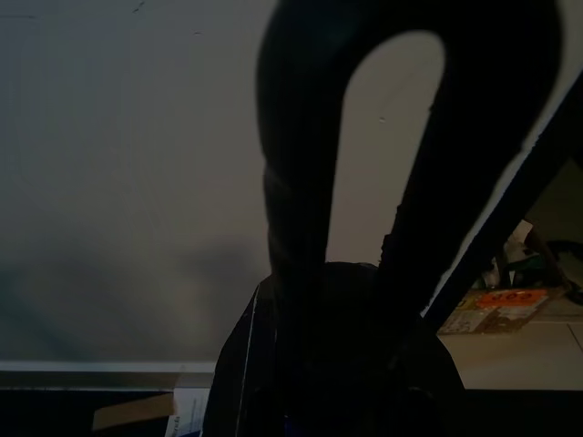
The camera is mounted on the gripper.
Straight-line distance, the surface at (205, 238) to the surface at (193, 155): 0.108 metres.
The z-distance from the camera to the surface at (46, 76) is 0.259 metres.
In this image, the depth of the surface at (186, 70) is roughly 0.257 metres.
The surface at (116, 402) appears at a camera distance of 0.659 metres.
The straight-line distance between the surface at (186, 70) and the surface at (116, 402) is 0.639 metres.
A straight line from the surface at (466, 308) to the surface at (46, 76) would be 0.755 metres long.
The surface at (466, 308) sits 0.728 metres from the camera.
